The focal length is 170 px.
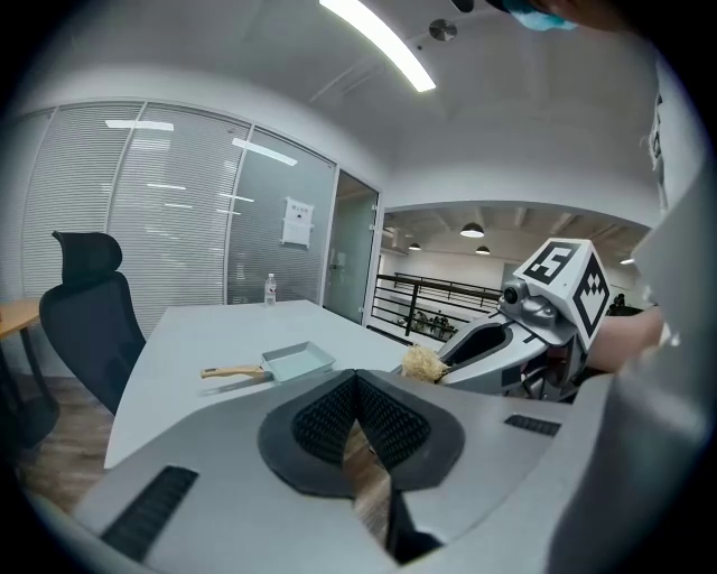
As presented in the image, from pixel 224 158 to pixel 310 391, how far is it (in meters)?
1.754

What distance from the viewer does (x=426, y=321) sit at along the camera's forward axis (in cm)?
235.7

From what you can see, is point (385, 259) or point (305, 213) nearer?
point (305, 213)

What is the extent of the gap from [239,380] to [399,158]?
3256mm

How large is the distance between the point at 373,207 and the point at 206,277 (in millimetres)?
2299

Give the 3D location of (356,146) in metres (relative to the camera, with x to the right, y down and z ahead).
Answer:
(0.033, -1.913, 1.895)

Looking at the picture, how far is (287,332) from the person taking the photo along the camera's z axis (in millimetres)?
675

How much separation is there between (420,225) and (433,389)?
3.691 m

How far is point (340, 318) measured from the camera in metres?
0.926

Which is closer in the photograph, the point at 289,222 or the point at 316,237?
the point at 289,222

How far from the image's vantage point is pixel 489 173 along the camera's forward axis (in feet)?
4.759

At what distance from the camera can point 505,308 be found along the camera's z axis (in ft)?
0.492

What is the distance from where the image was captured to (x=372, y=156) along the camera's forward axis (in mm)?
2117

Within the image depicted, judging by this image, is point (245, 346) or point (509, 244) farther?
point (509, 244)

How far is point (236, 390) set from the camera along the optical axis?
12.39 inches

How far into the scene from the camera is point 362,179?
6.813ft

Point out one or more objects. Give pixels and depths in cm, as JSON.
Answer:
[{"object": "pan", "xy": [297, 360], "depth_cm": 49.0}]

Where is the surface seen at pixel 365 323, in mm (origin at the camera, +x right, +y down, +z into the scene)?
(181, 575, 2653)
